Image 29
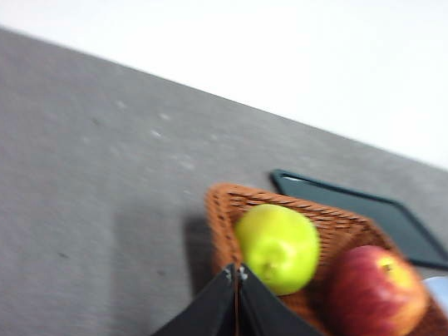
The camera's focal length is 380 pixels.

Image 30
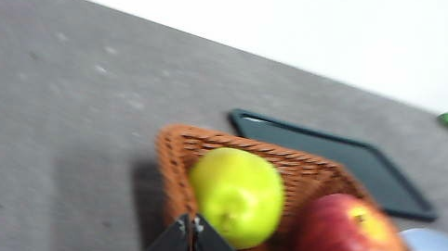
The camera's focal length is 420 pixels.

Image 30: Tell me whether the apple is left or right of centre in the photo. right
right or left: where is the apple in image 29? right
